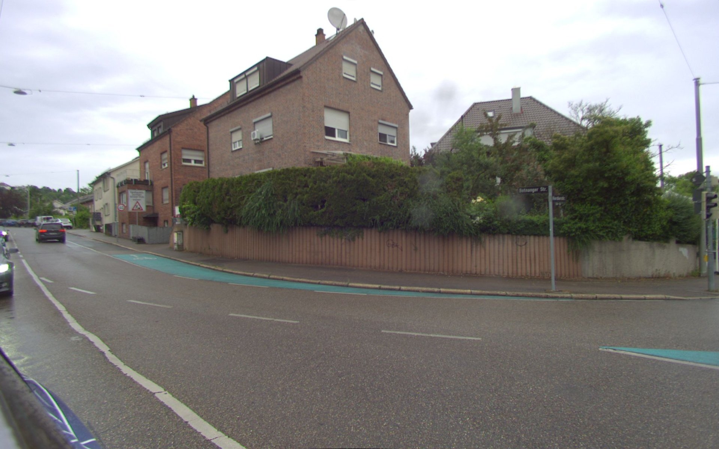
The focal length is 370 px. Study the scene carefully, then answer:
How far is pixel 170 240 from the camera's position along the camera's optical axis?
78.5 ft

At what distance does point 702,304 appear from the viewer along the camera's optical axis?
364 inches

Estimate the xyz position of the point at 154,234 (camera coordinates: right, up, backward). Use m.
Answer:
(-15.03, -0.86, -28.14)

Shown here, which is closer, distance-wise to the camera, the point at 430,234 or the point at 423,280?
the point at 423,280

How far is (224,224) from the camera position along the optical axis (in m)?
17.9

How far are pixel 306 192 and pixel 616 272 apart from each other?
1254 centimetres

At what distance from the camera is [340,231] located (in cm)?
1513

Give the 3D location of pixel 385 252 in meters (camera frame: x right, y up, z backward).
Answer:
(1.22, -1.11, -14.67)

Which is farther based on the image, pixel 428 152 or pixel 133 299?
pixel 428 152

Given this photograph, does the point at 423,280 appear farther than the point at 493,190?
No

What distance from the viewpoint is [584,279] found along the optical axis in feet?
46.0

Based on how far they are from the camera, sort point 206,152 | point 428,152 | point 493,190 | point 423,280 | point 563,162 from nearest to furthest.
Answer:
1. point 423,280
2. point 563,162
3. point 493,190
4. point 428,152
5. point 206,152

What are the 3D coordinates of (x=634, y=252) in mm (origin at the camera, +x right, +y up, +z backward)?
(11134, -1140, -14845)

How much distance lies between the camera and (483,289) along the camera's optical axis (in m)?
10.4

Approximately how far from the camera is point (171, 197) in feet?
97.4

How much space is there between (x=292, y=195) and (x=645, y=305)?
1183cm

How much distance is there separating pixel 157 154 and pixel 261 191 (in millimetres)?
21392

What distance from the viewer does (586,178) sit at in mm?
13981

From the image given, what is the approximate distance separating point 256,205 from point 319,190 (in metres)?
2.92

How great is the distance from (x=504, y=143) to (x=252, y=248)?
17.0 meters

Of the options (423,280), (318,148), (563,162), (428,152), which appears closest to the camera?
(423,280)

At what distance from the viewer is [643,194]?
14.0 metres

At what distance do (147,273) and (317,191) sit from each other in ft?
22.8
